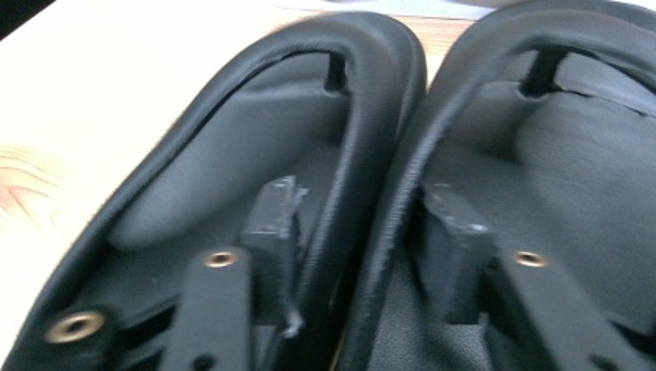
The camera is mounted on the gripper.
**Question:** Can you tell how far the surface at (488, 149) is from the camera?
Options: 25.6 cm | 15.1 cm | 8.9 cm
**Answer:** 15.1 cm

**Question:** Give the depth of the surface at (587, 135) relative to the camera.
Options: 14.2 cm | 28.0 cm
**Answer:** 14.2 cm

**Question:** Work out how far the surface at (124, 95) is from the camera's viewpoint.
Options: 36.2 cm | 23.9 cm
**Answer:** 23.9 cm

